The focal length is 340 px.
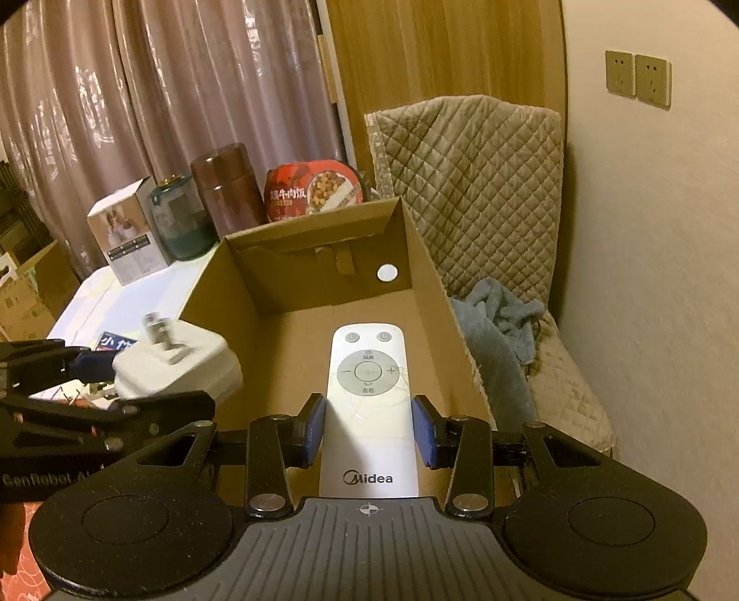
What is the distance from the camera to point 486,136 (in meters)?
0.58

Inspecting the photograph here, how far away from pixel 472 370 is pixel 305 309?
0.31 meters

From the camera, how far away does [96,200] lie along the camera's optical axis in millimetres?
1285

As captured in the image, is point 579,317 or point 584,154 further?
point 579,317

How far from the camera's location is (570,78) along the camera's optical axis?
53.0 cm

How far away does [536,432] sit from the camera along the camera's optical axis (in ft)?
0.27

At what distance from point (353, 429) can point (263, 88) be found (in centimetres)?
144.9

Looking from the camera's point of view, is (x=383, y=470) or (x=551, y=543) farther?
(x=383, y=470)

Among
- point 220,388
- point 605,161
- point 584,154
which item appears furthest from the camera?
point 584,154

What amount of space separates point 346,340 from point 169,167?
5.043 ft

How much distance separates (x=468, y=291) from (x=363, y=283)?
1.325ft

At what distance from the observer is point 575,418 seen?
1.917 ft

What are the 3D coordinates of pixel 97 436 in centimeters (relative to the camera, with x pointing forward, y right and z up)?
(8.8, -9.5, -4.0)

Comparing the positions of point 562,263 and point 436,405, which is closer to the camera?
point 436,405

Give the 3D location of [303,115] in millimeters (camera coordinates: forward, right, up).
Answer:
(1288, -281, 884)

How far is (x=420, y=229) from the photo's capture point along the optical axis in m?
0.67

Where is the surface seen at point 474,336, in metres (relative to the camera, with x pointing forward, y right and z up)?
(0.659, 0.209, -0.032)

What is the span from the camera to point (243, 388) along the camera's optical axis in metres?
0.36

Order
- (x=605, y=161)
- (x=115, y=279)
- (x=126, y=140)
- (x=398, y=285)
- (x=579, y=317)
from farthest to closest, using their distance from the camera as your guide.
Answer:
(x=126, y=140) > (x=579, y=317) > (x=115, y=279) > (x=605, y=161) > (x=398, y=285)

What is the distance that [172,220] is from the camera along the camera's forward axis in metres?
0.58

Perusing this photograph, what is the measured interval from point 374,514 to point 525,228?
76.0 centimetres

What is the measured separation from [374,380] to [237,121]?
1.48 metres

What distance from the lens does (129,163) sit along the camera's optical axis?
1230 mm
